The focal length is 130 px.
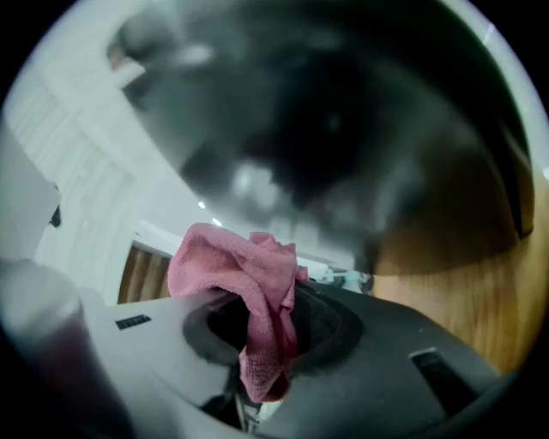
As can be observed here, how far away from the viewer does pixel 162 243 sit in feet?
3.485

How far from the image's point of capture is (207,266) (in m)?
0.094

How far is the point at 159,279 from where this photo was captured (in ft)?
4.746

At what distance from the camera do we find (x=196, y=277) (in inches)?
3.51

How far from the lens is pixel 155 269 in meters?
1.411

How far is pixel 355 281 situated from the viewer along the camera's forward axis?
1091 mm

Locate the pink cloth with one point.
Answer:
[240,264]

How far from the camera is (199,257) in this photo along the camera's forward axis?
96 mm
